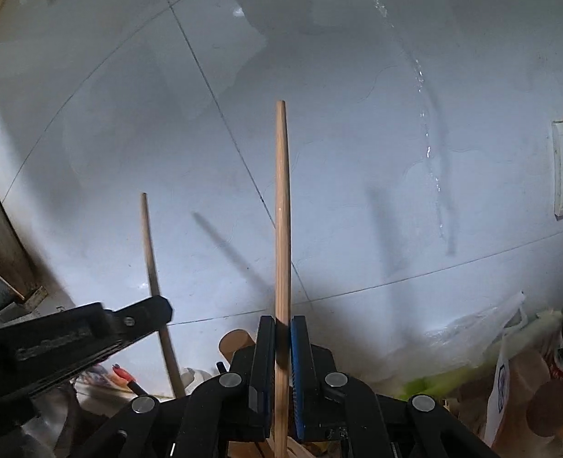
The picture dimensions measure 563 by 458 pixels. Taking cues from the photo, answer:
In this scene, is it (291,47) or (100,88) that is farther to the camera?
(100,88)

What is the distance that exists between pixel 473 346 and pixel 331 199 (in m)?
0.19

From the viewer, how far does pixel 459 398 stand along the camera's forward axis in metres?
0.20

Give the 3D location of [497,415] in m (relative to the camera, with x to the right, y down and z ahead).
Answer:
(0.173, 0.144, 0.139)

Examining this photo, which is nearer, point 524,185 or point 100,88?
point 524,185

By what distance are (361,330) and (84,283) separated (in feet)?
1.23

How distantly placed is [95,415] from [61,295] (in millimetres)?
395

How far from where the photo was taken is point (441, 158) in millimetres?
185

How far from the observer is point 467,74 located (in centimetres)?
15.1

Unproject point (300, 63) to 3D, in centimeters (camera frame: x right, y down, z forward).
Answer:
(1.3, -11.7, 17.7)

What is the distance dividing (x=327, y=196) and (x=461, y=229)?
11.7 centimetres

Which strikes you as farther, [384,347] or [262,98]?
[384,347]

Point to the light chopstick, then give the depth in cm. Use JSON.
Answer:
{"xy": [281, 261], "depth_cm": 11.8}

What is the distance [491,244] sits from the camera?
0.20m

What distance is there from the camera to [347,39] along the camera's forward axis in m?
0.16

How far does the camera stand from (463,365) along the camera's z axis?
205 millimetres

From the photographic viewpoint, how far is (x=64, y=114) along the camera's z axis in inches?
8.74

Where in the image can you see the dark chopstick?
(153, 270)

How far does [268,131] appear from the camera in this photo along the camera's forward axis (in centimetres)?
20.4
